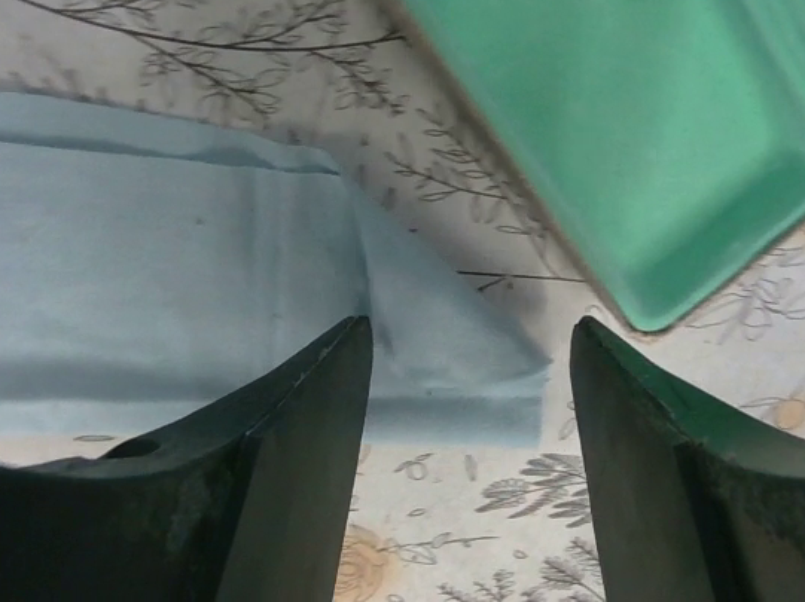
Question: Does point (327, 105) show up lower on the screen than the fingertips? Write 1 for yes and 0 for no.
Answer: 0.

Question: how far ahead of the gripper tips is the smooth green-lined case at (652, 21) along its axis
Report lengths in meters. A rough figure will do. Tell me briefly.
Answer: 0.05 meters ahead.

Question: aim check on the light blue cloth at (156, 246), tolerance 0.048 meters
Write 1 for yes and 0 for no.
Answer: 0

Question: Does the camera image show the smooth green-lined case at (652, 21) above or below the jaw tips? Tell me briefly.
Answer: The smooth green-lined case at (652, 21) appears above the jaw tips in the camera image.

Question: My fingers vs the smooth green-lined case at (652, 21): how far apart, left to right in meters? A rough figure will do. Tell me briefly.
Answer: For the smooth green-lined case at (652, 21): 0.04 meters right.

